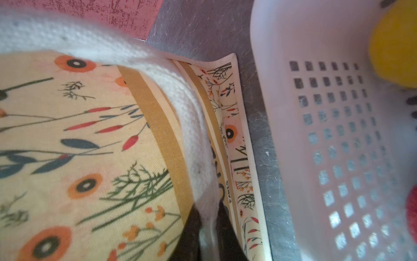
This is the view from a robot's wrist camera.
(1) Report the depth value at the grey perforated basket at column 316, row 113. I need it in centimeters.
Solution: Approximately 8.8 cm.
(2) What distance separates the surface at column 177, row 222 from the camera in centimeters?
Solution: Approximately 8.8 cm.
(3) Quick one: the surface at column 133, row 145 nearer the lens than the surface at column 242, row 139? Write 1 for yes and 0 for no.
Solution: 1
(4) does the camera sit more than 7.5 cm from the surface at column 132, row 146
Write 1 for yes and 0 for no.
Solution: 1
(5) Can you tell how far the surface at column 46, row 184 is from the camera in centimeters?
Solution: Approximately 6.9 cm.
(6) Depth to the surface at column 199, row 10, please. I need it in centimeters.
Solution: Approximately 30.5 cm.
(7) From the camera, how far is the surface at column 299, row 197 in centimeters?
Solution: Approximately 7.9 cm.
